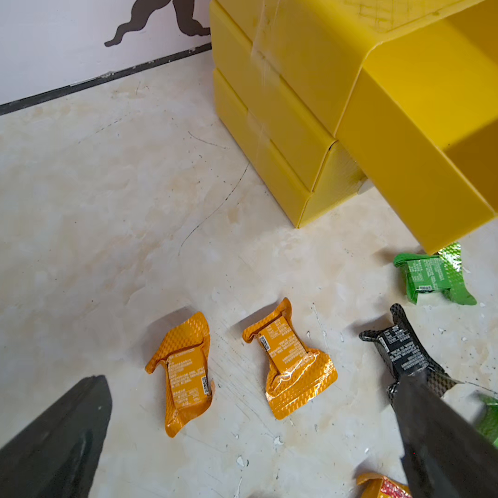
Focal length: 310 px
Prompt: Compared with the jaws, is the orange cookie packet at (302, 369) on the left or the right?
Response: right

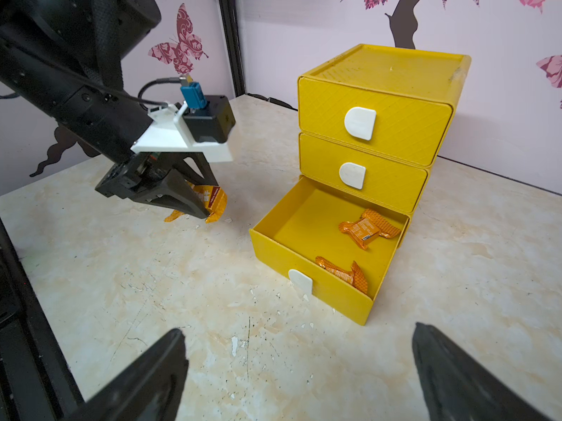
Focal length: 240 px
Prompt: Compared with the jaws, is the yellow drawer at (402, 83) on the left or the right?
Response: right

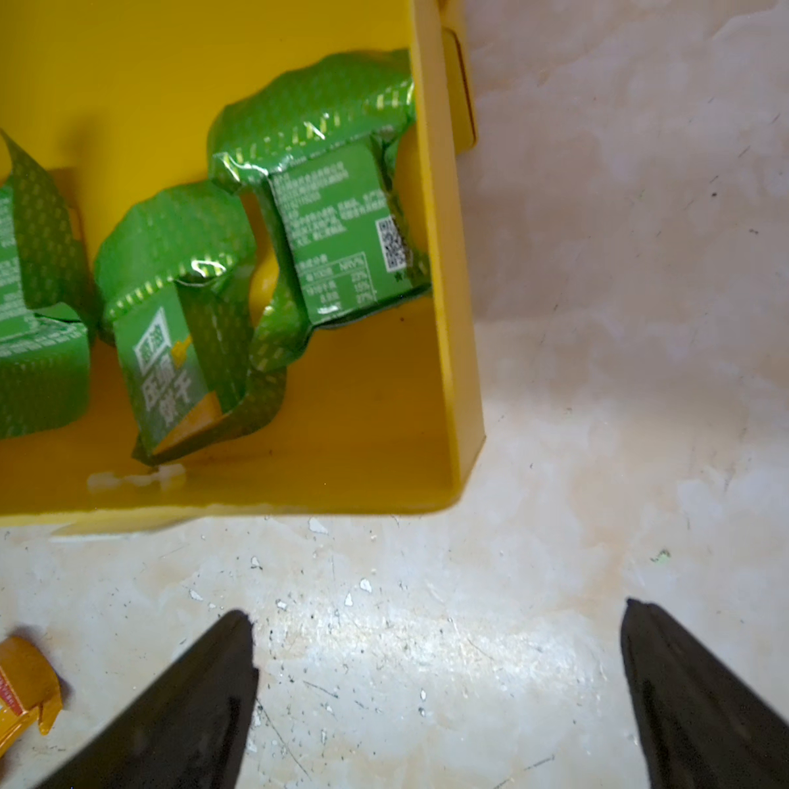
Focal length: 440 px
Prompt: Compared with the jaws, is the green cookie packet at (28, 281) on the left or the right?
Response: left

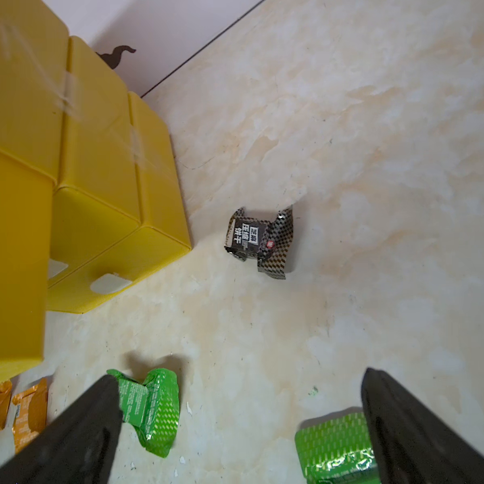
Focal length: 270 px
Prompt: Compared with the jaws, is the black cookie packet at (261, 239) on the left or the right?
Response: right

